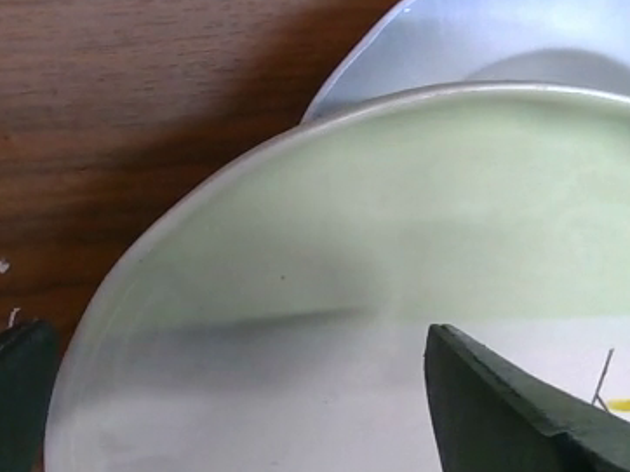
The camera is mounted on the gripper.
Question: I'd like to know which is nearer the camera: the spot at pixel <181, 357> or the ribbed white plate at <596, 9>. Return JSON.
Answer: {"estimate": "spot at pixel <181, 357>"}

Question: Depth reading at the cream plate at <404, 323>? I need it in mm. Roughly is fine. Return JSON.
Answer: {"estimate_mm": 176}

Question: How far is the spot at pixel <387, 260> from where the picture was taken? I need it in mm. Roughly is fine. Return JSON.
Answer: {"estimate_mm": 166}

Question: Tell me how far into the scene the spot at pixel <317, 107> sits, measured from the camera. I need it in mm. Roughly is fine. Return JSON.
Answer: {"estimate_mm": 169}

